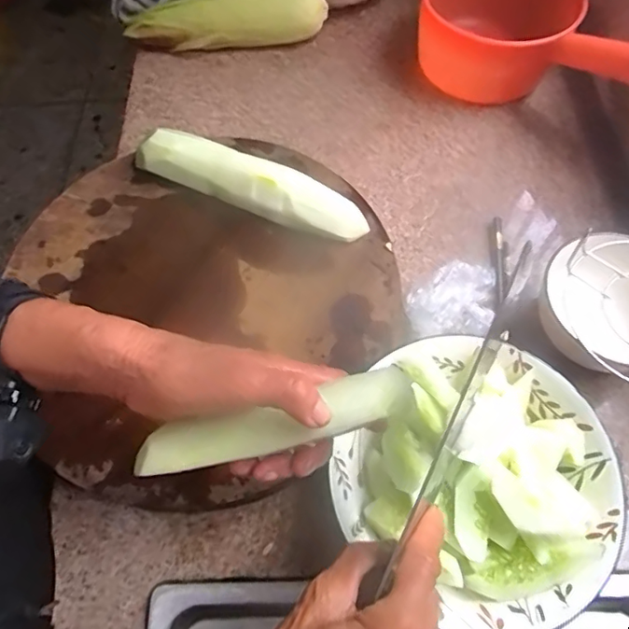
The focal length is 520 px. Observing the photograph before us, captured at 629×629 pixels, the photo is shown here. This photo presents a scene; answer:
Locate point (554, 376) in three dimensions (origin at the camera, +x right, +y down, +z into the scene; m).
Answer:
(0.186, 0.048, 0.410)

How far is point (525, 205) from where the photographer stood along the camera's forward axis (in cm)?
55.7

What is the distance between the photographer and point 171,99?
63.0 cm

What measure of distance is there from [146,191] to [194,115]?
149 millimetres

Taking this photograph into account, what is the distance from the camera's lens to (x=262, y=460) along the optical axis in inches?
12.50

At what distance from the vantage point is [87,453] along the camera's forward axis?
16.42 inches

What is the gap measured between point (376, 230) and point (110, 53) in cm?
175.9

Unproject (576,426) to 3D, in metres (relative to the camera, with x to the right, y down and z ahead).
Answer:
(0.199, 0.085, 0.404)

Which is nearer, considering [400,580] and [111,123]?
[400,580]

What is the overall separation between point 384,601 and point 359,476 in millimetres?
157

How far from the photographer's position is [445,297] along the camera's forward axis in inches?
18.82

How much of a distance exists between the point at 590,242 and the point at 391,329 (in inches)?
7.40

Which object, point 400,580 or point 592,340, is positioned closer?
point 400,580

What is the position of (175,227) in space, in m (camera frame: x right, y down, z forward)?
(-0.137, -0.087, 0.514)

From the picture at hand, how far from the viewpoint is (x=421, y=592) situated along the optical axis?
25.6 centimetres

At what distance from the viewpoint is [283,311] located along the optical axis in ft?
1.54

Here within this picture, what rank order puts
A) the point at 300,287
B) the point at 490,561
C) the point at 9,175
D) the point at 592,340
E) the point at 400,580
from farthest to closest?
1. the point at 9,175
2. the point at 300,287
3. the point at 592,340
4. the point at 490,561
5. the point at 400,580

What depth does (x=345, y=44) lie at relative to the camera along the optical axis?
65.9cm

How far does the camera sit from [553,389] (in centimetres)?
41.2

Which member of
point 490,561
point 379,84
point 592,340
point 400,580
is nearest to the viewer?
point 400,580

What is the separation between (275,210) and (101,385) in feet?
0.84

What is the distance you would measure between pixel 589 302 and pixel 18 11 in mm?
2239
